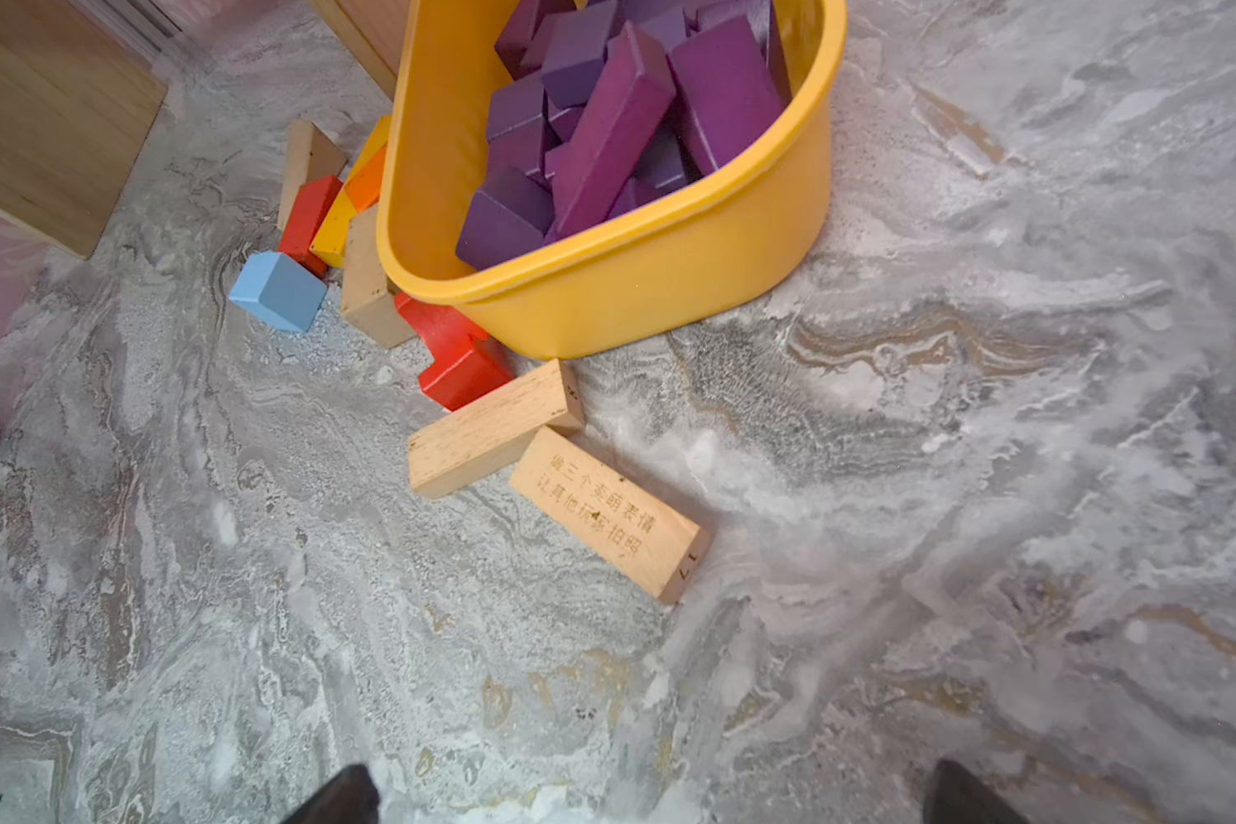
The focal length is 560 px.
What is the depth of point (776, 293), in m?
0.204
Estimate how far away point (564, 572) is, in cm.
20.2
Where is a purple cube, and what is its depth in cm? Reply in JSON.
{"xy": [511, 206], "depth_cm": 21.5}
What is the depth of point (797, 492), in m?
0.178
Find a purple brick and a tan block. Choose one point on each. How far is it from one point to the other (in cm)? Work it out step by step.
Purple brick: pixel (732, 106), depth ≈ 18.4 cm
Tan block: pixel (637, 534), depth ≈ 17.9 cm
Difference across the image ≈ 13.5 cm
Depth difference = 18.4 - 17.9 = 0.5 cm
Straight-line distance = √(difference across the image² + depth difference²) = √(13.5² + 0.5²) = 13.5 cm
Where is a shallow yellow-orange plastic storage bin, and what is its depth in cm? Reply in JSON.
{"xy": [704, 248], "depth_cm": 16.8}
